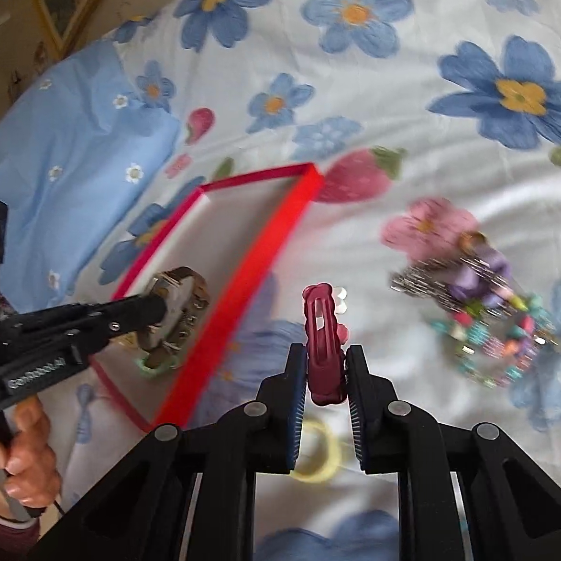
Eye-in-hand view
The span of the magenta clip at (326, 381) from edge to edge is 15 mm.
